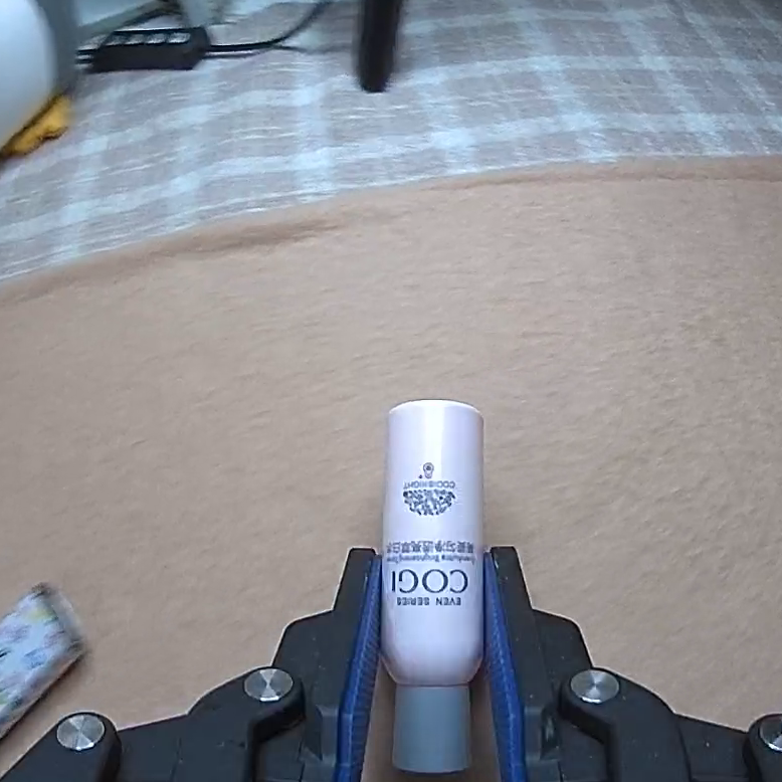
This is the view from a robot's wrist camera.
What is the distance between the camera and the white lotion tube seen at column 435, row 440? Answer in a sentence.

That's 11.5 centimeters.

Can you estimate how wide the white lotion tube seen at column 435, row 440 actually is? Tell me briefly.

Something like 1.8 centimeters.

